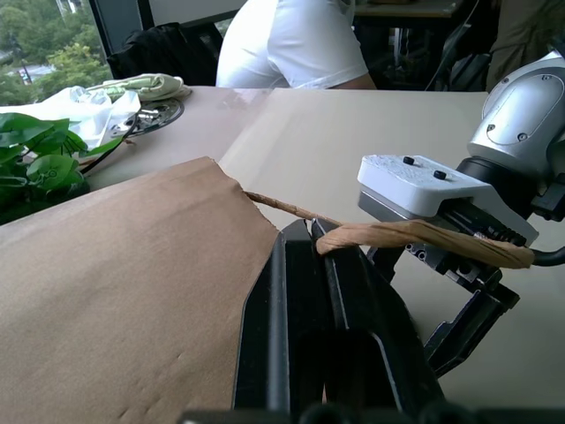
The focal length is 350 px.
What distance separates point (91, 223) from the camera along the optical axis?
0.161 m

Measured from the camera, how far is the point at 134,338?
0.116m

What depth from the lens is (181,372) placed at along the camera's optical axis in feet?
0.341

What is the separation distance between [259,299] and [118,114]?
1.744 feet

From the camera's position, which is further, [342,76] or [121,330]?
[342,76]

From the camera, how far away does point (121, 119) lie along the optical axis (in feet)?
1.668

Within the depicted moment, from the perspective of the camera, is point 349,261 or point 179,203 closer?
point 349,261

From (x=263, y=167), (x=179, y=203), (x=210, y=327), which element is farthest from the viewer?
(x=263, y=167)

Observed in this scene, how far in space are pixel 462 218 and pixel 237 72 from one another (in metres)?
0.667

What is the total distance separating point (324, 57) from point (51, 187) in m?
0.542

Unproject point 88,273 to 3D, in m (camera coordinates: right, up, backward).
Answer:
(-0.077, -0.023, -0.137)

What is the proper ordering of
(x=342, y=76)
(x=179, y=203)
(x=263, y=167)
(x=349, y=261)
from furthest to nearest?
1. (x=342, y=76)
2. (x=263, y=167)
3. (x=179, y=203)
4. (x=349, y=261)

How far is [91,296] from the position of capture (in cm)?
13.0

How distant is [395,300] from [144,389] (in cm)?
8.1

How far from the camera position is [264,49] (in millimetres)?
733

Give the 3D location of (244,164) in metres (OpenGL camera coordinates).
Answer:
(-0.047, 0.062, -0.433)

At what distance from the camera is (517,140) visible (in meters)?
0.187

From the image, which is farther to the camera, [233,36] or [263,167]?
[233,36]

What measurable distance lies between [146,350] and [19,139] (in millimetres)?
313

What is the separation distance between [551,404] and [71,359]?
0.710 ft

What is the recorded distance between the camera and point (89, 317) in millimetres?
124

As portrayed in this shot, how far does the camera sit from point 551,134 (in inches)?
7.08

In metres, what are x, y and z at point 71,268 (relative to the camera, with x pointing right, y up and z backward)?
(-0.087, -0.022, -0.142)
